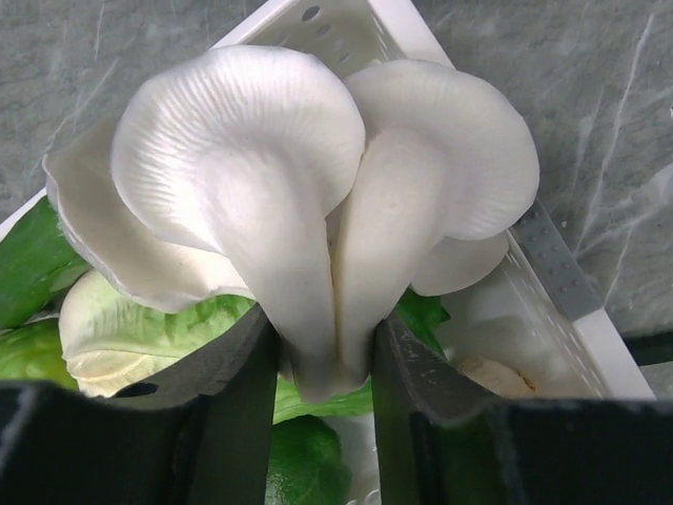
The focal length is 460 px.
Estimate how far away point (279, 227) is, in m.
0.10
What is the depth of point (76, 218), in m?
0.13
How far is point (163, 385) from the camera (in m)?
0.08
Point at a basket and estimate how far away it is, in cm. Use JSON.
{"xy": [530, 321], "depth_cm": 22.6}
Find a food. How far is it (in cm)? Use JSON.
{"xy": [35, 265], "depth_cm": 17.4}
